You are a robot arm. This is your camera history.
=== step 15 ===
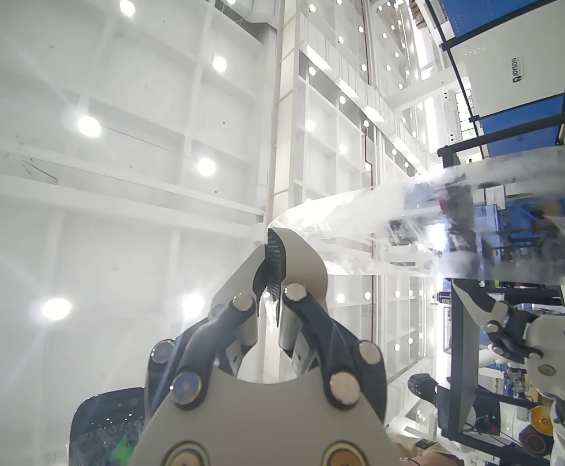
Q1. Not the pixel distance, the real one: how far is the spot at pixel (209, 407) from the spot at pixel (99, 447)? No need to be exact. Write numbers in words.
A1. Forty-four centimetres.

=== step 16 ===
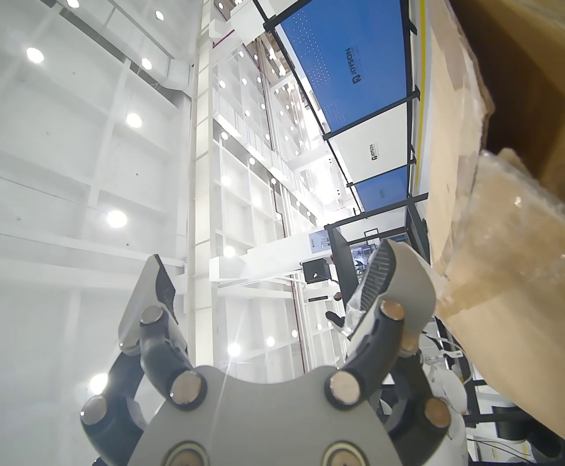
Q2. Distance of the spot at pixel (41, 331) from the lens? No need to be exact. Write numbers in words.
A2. Two hundred thirty-four centimetres.

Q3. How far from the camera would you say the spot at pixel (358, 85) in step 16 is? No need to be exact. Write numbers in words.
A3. Two hundred one centimetres.

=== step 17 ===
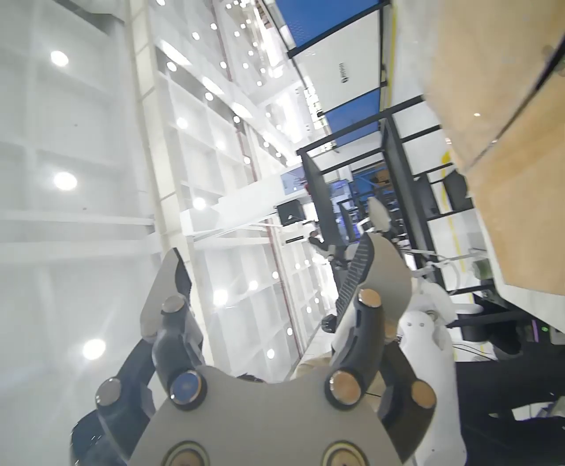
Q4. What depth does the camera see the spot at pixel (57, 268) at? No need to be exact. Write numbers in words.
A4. Two hundred fifty-eight centimetres.

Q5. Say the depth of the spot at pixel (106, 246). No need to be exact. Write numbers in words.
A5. Three hundred nine centimetres.

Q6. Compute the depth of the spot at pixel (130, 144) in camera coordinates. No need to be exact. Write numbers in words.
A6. Three hundred seventy-one centimetres.

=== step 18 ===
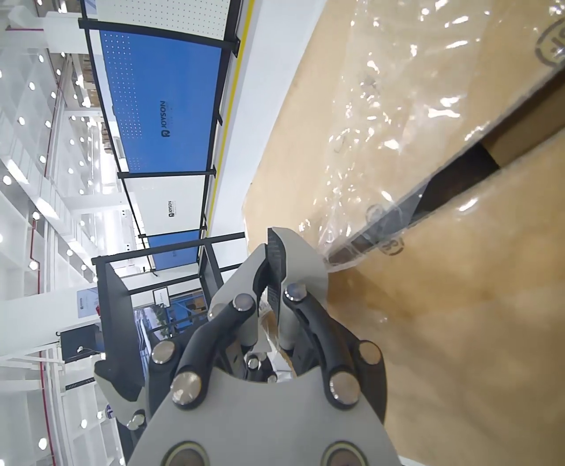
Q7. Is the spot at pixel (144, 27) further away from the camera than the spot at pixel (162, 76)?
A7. Nope.

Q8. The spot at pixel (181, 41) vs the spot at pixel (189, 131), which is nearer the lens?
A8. The spot at pixel (181, 41).

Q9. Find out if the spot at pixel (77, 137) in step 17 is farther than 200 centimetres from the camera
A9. Yep.

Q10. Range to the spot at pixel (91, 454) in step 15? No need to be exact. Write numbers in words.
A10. Twenty-nine centimetres.

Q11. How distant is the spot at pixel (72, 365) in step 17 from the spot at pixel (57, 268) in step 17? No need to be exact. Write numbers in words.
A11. One hundred nineteen centimetres.

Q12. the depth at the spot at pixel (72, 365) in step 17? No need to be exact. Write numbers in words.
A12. Two hundred forty-four centimetres.

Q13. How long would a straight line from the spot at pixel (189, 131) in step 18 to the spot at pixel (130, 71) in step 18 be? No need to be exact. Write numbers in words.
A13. Sixty-six centimetres.

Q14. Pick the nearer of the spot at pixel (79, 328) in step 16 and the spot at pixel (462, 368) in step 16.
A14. The spot at pixel (462, 368) in step 16.

